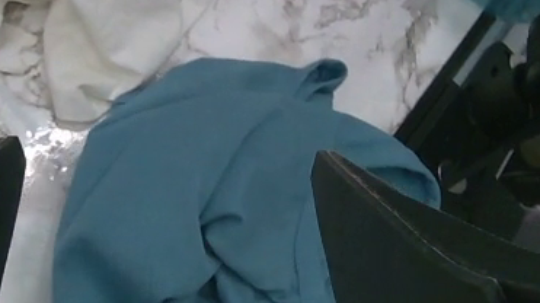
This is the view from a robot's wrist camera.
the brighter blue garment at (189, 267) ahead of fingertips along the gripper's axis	2.0 inches
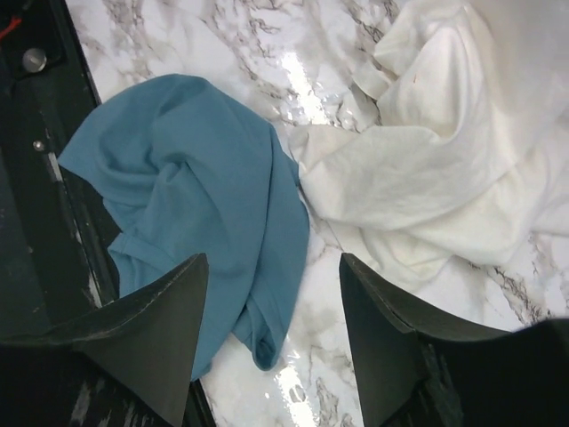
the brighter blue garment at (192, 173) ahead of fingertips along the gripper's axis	5.8 inches
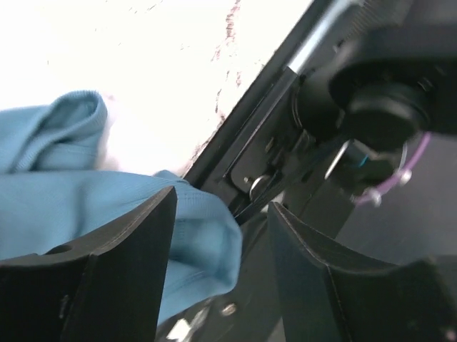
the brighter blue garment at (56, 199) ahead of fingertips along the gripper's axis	0.6 inches
